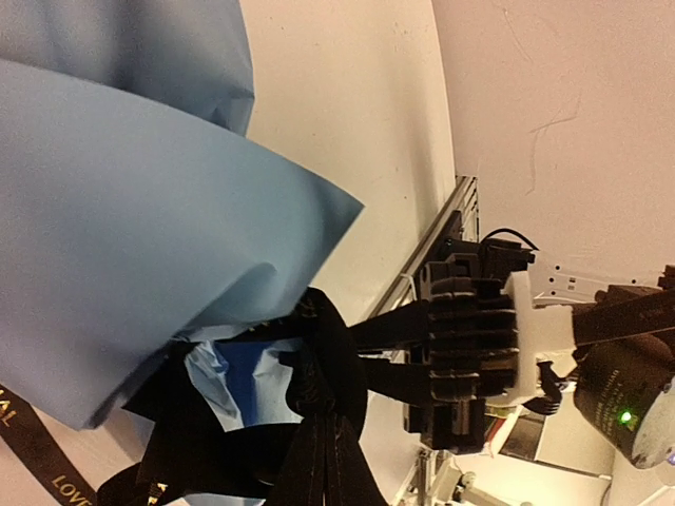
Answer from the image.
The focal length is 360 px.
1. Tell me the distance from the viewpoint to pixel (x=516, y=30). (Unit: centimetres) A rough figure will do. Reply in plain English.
Around 43 cm.
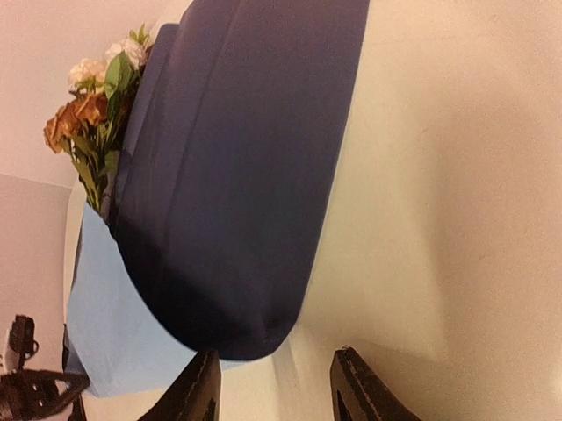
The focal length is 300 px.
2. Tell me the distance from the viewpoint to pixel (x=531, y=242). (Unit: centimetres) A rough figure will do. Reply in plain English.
Around 6 cm.
